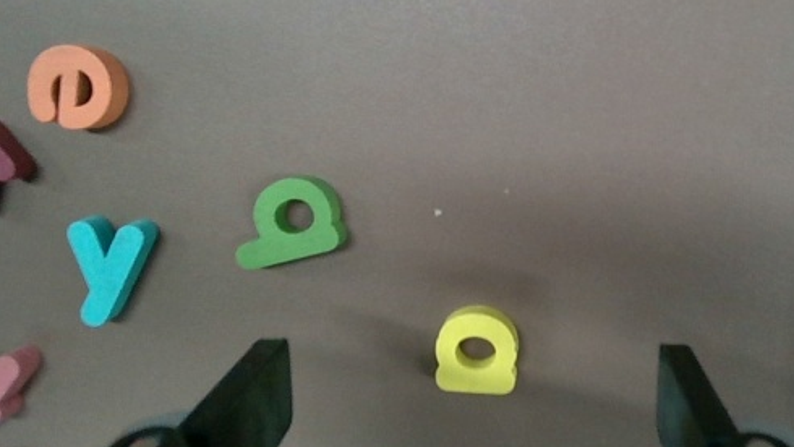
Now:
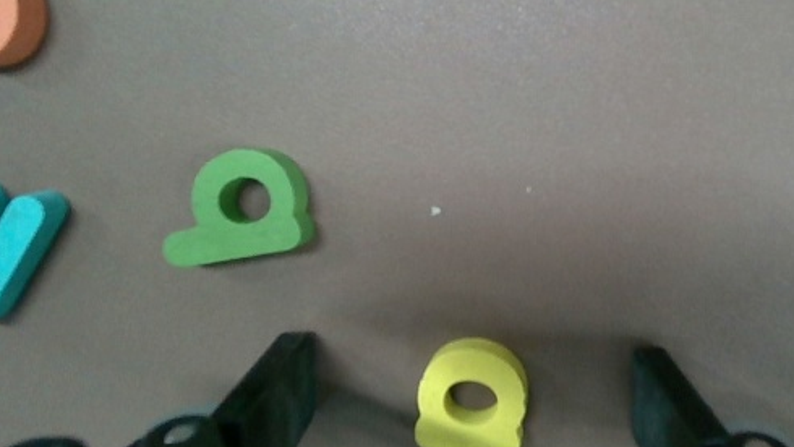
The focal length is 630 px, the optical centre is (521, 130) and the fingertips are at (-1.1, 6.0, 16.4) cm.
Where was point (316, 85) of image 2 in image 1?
[339, 119]
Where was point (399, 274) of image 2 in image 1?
[414, 261]
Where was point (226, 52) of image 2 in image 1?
[266, 101]
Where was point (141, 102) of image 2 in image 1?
[207, 147]
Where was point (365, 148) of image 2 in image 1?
[380, 169]
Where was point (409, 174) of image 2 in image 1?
[415, 185]
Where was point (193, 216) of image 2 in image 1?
[256, 231]
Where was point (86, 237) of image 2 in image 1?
[174, 252]
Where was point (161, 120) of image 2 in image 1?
[223, 159]
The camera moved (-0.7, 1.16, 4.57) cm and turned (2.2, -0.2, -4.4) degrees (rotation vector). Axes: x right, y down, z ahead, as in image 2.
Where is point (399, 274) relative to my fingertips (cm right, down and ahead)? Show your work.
In image 1: (414, 261)
Lens distortion: small
Corrected for the turn = (414, 261) rotated by (-2.2, 0.2, 4.4) degrees = (405, 278)
Parallax in x = 405 - 399 = 6 px, too small to triangulate
Depth: about 14.7 cm
Right of the camera = (x - centre x) * depth / focal length = (399 - 521) * 14.7 / 630 = -2.8 cm
Down from the camera = (y - centre y) * depth / focal length = (274 - 130) * 14.7 / 630 = 3.4 cm
From the fingertips = (right, down, depth) - fingertips = (-2.8, 3.4, 14.7) - (-1.1, 6.0, 16.4) = (-1.7, -2.6, -1.7) cm
Is that point where the fingertips would close? no
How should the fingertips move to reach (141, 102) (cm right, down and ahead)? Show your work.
In image 1: (207, 147)
Lens distortion: small
Corrected for the turn = (207, 147) rotated by (-2.2, 0.2, 4.4) degrees = (208, 147)
Parallax in x = 208 - 141 = 67 px
Pixels from centre = 208 - 521 = -313 px
Depth = (focal length * move right - pixels from centre * move ahead) / parallax = (630 * (-0.7) - (-313) * 4.57) / 67 = (-441 - (-1430.41)) / 67 = 989.41 / 67 = 14.8 cm
Right of the camera = (x - centre x) * depth / focal length = (141 - 521) * 14.8 / 630 = -8.9 cm
Down from the camera = (y - centre y) * depth / focal length = (102 - 130) * 14.8 / 630 = -0.7 cm
From the fingertips = (right, down, depth) - fingertips = (-8.9, -0.7, 14.8) - (-1.1, 6.0, 16.4) = (-7.8, -6.7, -1.6) cm
Is that point where the fingertips would close? no
